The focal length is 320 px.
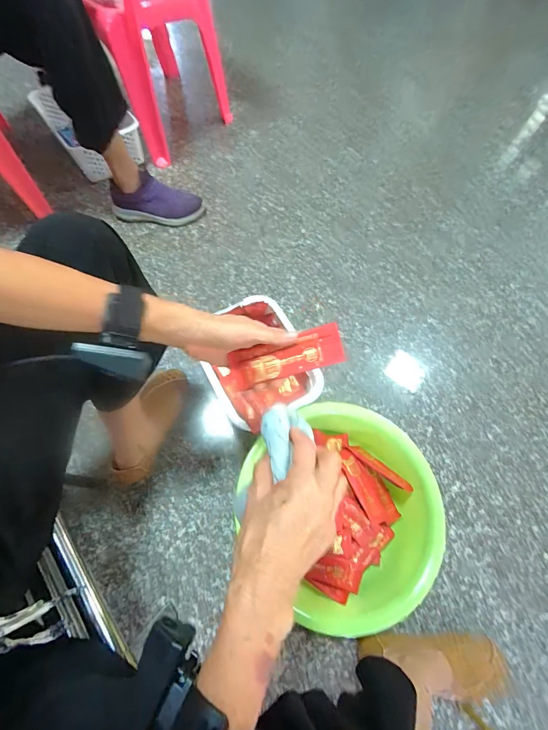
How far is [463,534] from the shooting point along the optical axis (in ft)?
1.973

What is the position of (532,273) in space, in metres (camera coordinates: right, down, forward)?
(0.664, -0.235, 0.825)

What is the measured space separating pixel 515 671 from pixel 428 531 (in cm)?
25.3

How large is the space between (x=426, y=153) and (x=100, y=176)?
985mm

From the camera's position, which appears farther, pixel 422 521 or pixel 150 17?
pixel 150 17

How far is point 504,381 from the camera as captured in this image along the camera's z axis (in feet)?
2.356

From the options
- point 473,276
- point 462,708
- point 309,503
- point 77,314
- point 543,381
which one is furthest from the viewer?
point 473,276

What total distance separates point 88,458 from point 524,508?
0.852 meters

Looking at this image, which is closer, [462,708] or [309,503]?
[309,503]

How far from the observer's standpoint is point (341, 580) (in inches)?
20.83

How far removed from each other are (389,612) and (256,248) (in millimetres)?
800

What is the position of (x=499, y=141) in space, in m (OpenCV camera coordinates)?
(0.709, -0.705, 1.011)

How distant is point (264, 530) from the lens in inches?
9.61

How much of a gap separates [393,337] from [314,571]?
513 millimetres

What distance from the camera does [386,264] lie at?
0.839 meters

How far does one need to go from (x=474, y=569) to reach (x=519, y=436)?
0.283m

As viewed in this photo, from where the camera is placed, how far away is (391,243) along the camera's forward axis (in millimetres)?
862

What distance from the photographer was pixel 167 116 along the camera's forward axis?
1062 mm

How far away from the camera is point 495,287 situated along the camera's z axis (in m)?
0.815

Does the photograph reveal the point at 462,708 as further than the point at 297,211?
No

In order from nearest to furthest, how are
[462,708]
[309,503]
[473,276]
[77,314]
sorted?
[309,503] → [77,314] → [462,708] → [473,276]

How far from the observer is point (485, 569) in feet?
1.897

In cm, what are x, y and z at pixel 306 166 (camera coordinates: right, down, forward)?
(9.8, -60.0, 96.7)
